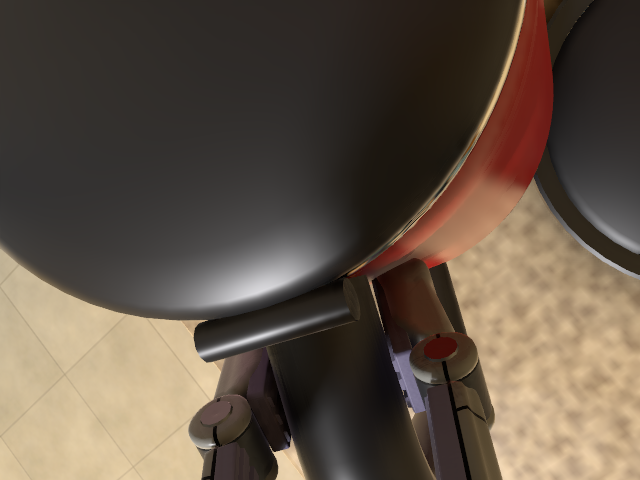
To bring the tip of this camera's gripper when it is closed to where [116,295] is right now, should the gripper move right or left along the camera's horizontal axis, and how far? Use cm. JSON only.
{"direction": "left", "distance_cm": 3.9}

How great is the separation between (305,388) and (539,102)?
0.100 meters

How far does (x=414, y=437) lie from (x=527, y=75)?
0.073m

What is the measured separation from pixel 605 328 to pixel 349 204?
0.908 ft

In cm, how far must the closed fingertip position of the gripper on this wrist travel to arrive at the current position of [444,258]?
9.5

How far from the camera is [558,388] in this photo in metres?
0.323

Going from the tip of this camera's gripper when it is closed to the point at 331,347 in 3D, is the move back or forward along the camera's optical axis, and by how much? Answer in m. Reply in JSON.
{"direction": "back", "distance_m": 0.022}

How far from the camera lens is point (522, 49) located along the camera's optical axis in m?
0.098

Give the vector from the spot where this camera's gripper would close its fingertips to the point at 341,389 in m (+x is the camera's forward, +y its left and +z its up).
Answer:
(-0.022, 0.000, -0.004)

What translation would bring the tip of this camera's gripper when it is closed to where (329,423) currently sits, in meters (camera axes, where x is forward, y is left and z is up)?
(-0.022, 0.002, -0.010)

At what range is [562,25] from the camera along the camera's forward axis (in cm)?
28.7

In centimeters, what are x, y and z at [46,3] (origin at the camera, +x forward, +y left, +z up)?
(9.4, 4.5, 3.9)

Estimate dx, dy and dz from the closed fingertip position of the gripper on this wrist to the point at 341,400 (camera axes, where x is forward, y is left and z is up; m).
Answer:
(-0.023, 0.000, -0.006)

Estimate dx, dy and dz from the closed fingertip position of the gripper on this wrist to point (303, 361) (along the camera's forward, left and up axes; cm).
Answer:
(-2.1, 0.7, 0.1)

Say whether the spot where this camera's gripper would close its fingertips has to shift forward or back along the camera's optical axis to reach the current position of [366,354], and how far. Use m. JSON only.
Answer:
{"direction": "back", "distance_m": 0.020}

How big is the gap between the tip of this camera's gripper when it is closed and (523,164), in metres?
0.089

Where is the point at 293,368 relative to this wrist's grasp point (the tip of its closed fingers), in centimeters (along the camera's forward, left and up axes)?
(-2.0, 0.9, -0.1)

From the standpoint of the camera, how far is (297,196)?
8.8 cm

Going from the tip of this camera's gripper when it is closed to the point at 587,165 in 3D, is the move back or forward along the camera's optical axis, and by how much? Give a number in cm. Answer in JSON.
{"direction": "forward", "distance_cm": 16.6}

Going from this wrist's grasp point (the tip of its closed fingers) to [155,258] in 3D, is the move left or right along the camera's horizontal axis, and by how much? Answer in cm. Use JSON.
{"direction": "left", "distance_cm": 3.1}
